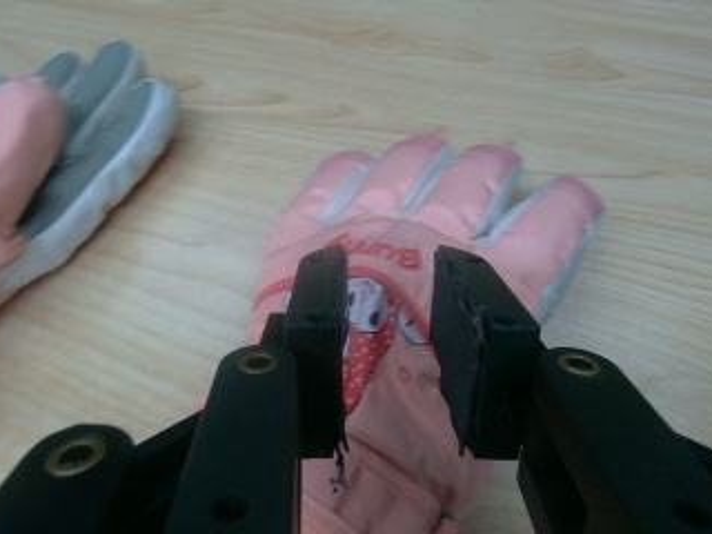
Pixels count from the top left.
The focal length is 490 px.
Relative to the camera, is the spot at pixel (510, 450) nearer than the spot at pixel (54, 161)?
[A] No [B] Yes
[B]

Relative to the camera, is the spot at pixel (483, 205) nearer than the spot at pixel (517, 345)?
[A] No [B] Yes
[A]

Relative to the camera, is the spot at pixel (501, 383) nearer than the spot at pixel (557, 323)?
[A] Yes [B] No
[A]

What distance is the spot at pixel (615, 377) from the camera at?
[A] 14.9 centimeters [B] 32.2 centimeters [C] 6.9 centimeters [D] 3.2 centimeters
[C]

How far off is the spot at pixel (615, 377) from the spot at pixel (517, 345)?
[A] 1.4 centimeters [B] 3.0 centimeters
[A]

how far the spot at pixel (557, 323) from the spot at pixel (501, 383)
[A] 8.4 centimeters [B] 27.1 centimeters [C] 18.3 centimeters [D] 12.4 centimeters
[D]

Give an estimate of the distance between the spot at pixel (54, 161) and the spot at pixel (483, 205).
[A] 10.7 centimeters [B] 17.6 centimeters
[B]

